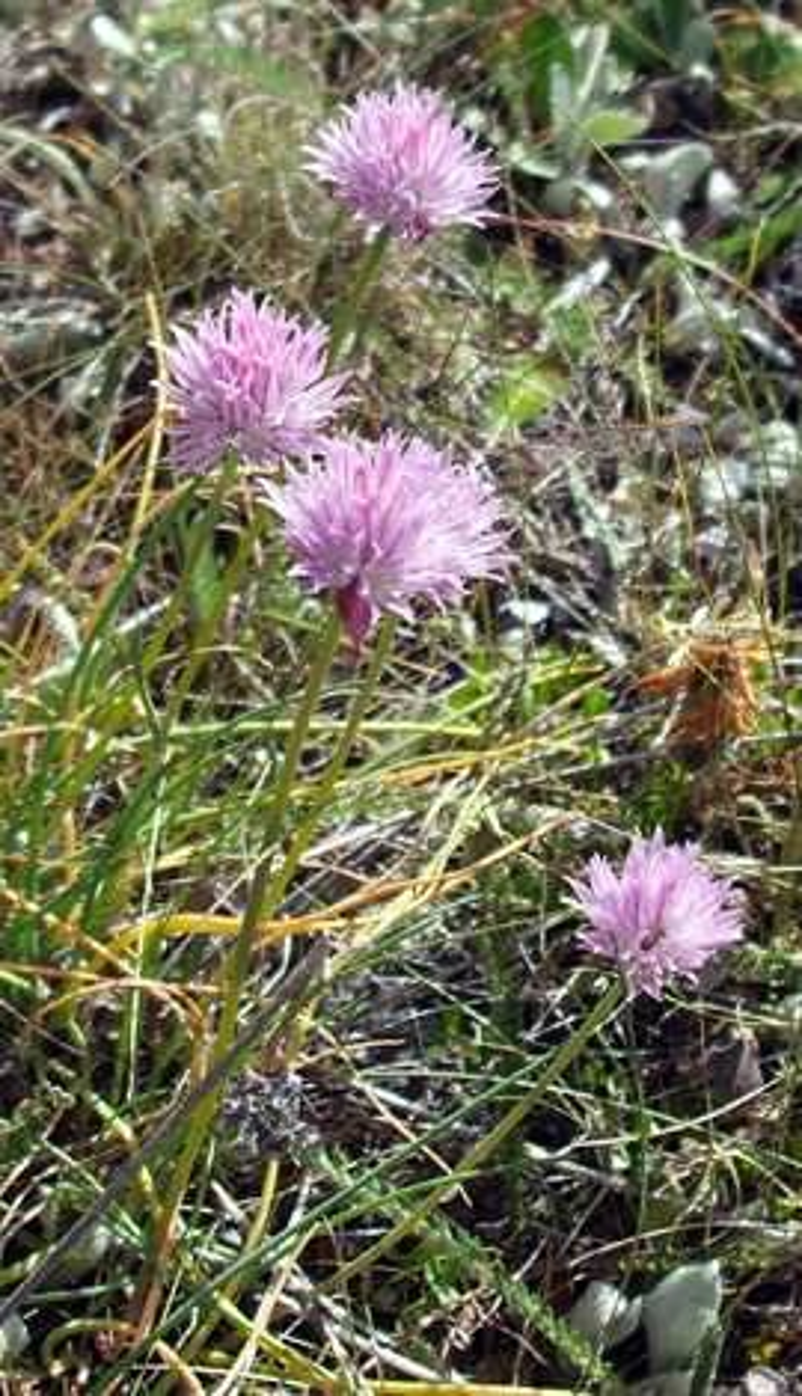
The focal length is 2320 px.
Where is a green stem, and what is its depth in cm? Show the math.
Pixel: (150, 651)
Edges: (43, 845), (239, 458)
Size in the image = √((239 − 43)² + (845 − 458)²) = 434 px
Real size ≈ 7.3 cm
Distance from the camera = focal length × real size / size in the image = 2320 × 7.3 / 434 = 39.0 cm
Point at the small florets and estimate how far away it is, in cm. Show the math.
Pixel: (387, 527)
Edges: (274, 509), (506, 539)
Size in the image = √((506 − 274)² + (539 − 509)²) = 234 px
Real size ≈ 3.2 cm
Distance from the camera = focal length × real size / size in the image = 2320 × 3.2 / 234 = 31.7 cm
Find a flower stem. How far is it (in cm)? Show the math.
Pixel: (250, 934)
Edges: (161, 1260), (334, 613)
Size in the image = √((334 − 161)² + (1260 − 613)²) = 670 px
Real size ≈ 10.1 cm
Distance from the camera = focal length × real size / size in the image = 2320 × 10.1 / 670 = 35.0 cm
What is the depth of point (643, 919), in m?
0.343
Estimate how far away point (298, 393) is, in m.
0.349
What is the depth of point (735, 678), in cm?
46.2
